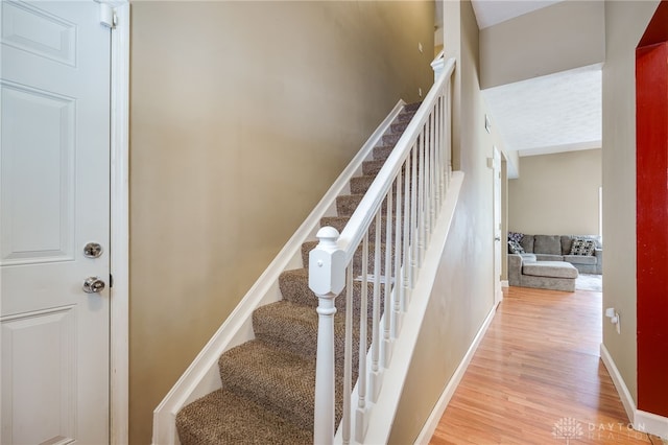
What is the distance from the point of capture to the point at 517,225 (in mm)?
7633

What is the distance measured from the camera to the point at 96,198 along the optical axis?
4.01 ft

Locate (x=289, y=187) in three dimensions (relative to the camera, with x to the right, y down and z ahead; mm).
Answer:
(-309, -243, 2094)

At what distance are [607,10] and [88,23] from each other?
316 centimetres

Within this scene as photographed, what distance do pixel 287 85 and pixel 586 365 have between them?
119 inches

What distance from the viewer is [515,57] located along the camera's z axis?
8.42ft

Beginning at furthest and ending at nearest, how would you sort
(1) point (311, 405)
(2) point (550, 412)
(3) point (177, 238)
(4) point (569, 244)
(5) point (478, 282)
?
(4) point (569, 244) > (5) point (478, 282) > (2) point (550, 412) > (3) point (177, 238) > (1) point (311, 405)

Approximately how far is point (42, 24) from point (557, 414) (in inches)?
120

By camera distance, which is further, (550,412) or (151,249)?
(550,412)

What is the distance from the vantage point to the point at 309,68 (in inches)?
90.4

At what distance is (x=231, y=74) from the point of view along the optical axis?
67.7 inches

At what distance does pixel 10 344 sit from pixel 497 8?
3585mm

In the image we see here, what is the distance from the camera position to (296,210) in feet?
7.08

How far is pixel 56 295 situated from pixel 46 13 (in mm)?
1050

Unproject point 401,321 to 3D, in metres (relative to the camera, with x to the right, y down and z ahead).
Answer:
(0.29, 0.43, 1.30)

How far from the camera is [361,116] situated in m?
2.88

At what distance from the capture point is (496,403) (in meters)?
1.81

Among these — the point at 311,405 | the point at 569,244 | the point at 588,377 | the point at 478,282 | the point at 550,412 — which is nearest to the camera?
the point at 311,405

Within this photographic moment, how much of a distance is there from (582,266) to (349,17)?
6.87 m

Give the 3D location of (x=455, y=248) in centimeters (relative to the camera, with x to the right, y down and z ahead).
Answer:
(76, 16, 188)

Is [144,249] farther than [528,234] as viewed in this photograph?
No

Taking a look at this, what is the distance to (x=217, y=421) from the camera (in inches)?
52.5

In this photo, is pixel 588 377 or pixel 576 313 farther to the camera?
pixel 576 313
